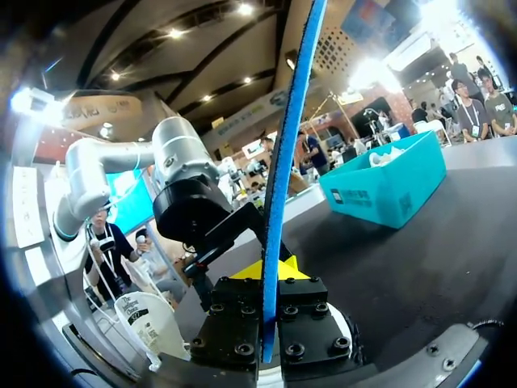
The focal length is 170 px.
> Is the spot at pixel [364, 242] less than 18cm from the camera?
No.
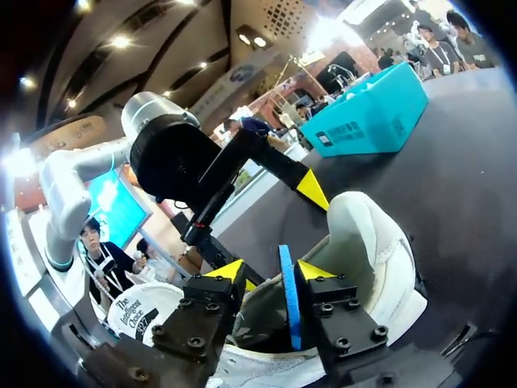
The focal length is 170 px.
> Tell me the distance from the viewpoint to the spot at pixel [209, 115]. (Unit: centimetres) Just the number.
573.7
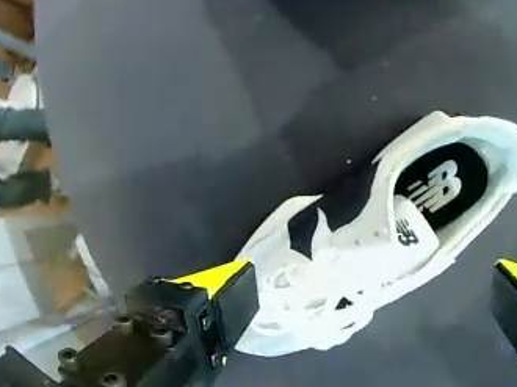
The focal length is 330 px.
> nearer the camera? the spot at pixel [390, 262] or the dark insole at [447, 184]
spot at pixel [390, 262]
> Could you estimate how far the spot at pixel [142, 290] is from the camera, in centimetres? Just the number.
8.2
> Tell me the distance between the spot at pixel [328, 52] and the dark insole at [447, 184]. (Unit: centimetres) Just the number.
16.6
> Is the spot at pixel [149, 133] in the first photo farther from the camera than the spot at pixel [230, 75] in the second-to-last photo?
No.
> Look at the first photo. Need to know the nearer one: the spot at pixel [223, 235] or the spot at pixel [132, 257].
spot at pixel [223, 235]
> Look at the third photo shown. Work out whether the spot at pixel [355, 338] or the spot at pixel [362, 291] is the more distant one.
spot at pixel [355, 338]
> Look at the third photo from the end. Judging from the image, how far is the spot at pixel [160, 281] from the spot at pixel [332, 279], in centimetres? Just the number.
206.8
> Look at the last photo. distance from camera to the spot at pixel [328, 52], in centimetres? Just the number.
28.7
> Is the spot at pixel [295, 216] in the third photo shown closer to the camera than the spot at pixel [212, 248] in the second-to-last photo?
No.
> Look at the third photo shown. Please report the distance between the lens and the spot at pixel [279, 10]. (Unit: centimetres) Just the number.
30.0
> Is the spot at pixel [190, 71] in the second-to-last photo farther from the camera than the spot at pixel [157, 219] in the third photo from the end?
Yes.
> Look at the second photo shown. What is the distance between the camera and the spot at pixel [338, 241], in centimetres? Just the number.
10.7
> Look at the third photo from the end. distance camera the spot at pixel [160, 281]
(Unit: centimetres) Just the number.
153.5
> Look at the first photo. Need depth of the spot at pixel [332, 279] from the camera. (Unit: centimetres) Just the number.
27.5
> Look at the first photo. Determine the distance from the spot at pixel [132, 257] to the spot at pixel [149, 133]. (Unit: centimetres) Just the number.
412.4
